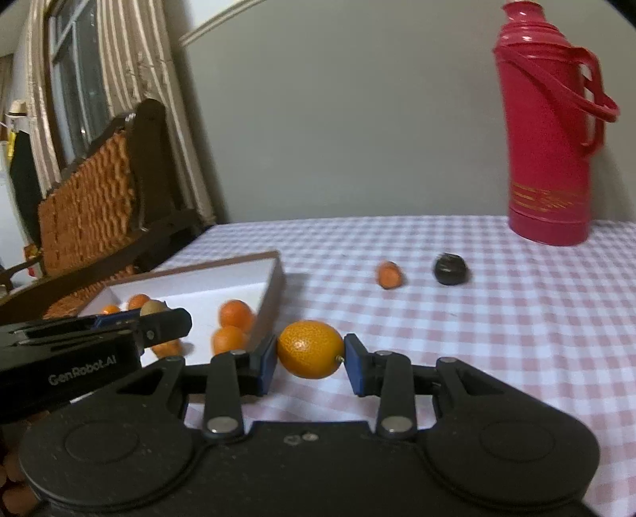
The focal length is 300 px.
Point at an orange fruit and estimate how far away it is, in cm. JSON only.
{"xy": [310, 355], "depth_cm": 12.8}
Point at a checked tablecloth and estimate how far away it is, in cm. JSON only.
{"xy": [497, 318], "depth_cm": 24.1}
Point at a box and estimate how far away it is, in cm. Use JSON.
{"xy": [274, 278], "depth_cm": 34.3}
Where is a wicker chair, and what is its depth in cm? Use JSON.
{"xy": [99, 190], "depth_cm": 71.5}
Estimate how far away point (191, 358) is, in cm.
28.6
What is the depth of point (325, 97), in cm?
52.2
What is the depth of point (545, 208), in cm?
31.0
